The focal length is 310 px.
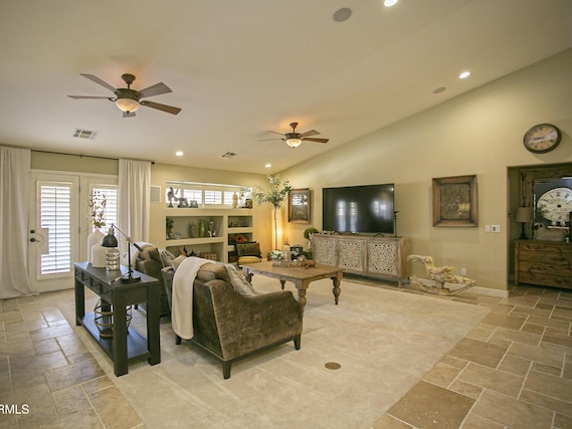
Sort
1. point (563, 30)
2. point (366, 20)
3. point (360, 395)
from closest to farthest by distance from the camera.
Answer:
point (360, 395) < point (366, 20) < point (563, 30)

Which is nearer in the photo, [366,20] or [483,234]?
[366,20]

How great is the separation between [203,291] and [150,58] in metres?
2.46

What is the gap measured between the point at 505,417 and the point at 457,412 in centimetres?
30

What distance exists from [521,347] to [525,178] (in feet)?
14.4

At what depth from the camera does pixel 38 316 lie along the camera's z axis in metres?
4.10

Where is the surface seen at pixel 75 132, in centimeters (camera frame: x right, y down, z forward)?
(-329, -129, 476)

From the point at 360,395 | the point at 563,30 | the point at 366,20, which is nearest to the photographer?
the point at 360,395

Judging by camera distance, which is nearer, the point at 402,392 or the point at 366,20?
the point at 402,392

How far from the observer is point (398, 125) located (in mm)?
6530

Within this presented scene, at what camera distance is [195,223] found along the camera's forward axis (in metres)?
7.79

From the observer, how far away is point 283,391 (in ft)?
8.06

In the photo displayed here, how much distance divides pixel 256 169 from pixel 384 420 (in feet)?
22.9

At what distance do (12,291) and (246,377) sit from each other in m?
4.76

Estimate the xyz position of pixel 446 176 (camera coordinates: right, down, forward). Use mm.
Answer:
(3015, -718, 5890)

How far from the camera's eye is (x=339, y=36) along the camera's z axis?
3.40 meters

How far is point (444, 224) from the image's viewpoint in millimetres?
5873

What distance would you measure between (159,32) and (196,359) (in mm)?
3117

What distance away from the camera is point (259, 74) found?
3.89 m

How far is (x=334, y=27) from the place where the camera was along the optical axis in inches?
128

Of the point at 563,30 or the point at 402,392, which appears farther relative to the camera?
the point at 563,30

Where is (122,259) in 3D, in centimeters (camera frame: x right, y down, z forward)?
(-283, 78, 526)

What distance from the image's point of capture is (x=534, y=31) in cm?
415
